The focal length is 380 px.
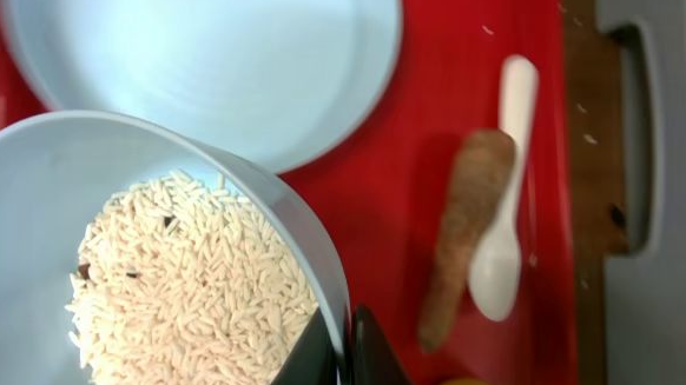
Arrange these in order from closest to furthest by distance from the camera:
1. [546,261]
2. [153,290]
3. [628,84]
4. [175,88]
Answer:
[153,290] < [175,88] < [546,261] < [628,84]

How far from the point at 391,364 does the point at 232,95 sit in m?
0.173

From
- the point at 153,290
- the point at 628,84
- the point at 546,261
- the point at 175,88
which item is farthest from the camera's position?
the point at 628,84

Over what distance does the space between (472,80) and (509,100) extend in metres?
0.026

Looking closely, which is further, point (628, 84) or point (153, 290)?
point (628, 84)

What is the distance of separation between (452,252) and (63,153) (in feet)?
0.567

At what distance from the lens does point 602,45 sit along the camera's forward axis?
0.848 ft

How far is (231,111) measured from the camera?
202mm

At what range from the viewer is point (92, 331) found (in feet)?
0.390

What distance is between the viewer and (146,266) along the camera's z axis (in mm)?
123

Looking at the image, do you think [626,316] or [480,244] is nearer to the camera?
[480,244]

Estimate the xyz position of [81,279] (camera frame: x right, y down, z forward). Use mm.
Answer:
(-81, 27, 119)

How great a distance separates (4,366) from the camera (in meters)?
0.105

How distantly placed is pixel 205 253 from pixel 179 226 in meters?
0.012

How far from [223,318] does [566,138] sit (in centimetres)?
21.7

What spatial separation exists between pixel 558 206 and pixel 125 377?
231 mm

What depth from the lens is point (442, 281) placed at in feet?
0.672

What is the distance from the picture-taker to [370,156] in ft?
0.716

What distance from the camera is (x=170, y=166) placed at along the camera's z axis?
123 mm

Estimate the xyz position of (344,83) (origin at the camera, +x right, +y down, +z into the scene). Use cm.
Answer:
(0.1, -6.1, 21.1)

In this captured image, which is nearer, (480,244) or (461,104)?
(480,244)

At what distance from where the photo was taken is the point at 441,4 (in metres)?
0.233

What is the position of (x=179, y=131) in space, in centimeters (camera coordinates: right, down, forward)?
(-8.4, -3.1, 19.6)
